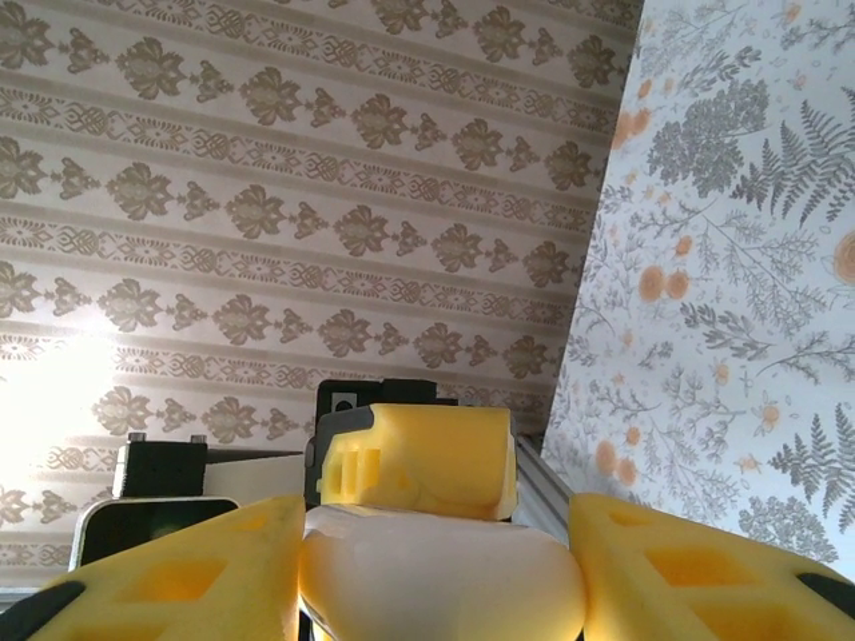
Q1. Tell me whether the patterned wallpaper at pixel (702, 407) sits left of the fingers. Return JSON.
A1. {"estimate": false}

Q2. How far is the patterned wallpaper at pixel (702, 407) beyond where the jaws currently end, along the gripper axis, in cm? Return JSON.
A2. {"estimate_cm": 32}

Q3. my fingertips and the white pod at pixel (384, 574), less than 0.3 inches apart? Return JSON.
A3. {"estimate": false}

